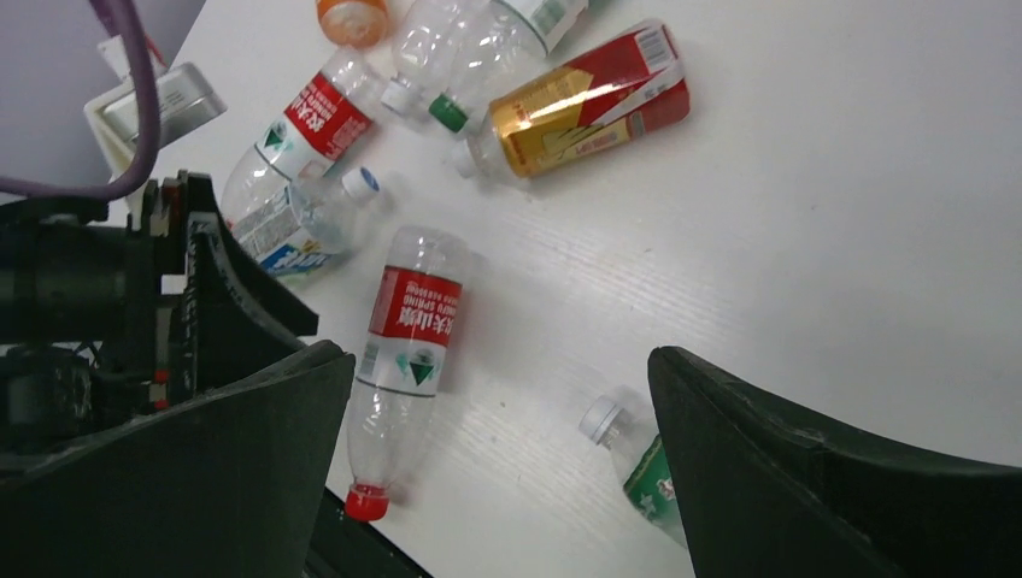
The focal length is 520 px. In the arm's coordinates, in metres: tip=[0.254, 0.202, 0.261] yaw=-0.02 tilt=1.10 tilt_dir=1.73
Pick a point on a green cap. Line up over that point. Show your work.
Green cap: at (445, 111)
Spot straight below the gripper: (619, 375)
Offset right in the picture ~ -0.128 m
Offset up in the picture ~ 0.217 m
Picture right, in the arm's axes = (cos(yaw), sin(yaw)) = (cos(-0.02), sin(-0.02)) = (1.000, -0.020)
Picture up, in the arm's axes = (-sin(yaw), cos(yaw)) = (0.020, 1.000)
Move = offset right * picture right + offset up * picture up = -0.128 * (1.000, -0.020) + 0.217 * (0.020, 1.000) = (-0.124, 0.220) m
New position = tip + move = (0.254, 0.202) + (-0.124, 0.220) = (0.130, 0.422) m
Distance to move = sqrt((-0.124)**2 + 0.220**2) = 0.253 m
Already lined up (within 0.02 m)? 0.253 >= 0.02, so no
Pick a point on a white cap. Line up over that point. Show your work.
White cap: at (605, 410)
Spot straight below the gripper: (619, 375)
Offset right in the picture ~ -0.004 m
Offset up in the picture ~ -0.023 m
Picture right, in the arm's axes = (cos(yaw), sin(yaw)) = (cos(-0.02), sin(-0.02)) = (1.000, -0.020)
Picture up, in the arm's axes = (-sin(yaw), cos(yaw)) = (0.020, 1.000)
Move = offset right * picture right + offset up * picture up = -0.004 * (1.000, -0.020) + (-0.023) * (0.020, 1.000) = (-0.004, -0.023) m
New position = tip + move = (0.254, 0.202) + (-0.004, -0.023) = (0.250, 0.179) m
Distance to move = sqrt((-0.004)**2 + (-0.023)**2) = 0.023 m
Already lined up (within 0.02 m)? 0.023 >= 0.02, so no
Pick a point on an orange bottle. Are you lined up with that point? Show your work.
Orange bottle: at (346, 23)
Spot straight below the gripper: (619, 375)
Offset right in the picture ~ -0.232 m
Offset up in the picture ~ 0.324 m
Picture right, in the arm's axes = (cos(yaw), sin(yaw)) = (cos(-0.02), sin(-0.02)) = (1.000, -0.020)
Picture up, in the arm's axes = (-sin(yaw), cos(yaw)) = (0.020, 1.000)
Move = offset right * picture right + offset up * picture up = -0.232 * (1.000, -0.020) + 0.324 * (0.020, 1.000) = (-0.226, 0.329) m
New position = tip + move = (0.254, 0.202) + (-0.226, 0.329) = (0.028, 0.531) m
Distance to move = sqrt((-0.226)**2 + 0.329**2) = 0.399 m
Lined up (within 0.02 m)? 0.399 >= 0.02, so no
